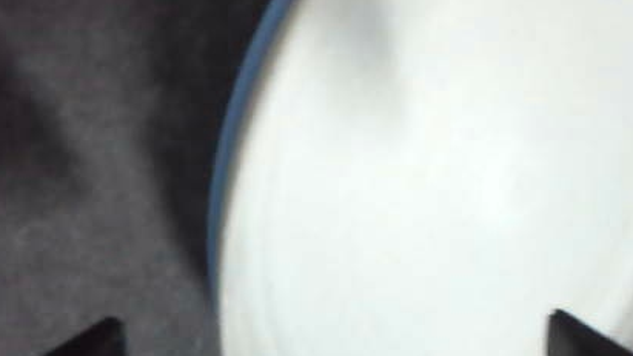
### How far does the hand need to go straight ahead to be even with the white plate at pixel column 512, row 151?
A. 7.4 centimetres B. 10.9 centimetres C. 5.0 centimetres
A

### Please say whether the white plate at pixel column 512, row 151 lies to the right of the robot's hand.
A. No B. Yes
B

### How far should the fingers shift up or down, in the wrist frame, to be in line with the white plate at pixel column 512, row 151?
0.8 centimetres up

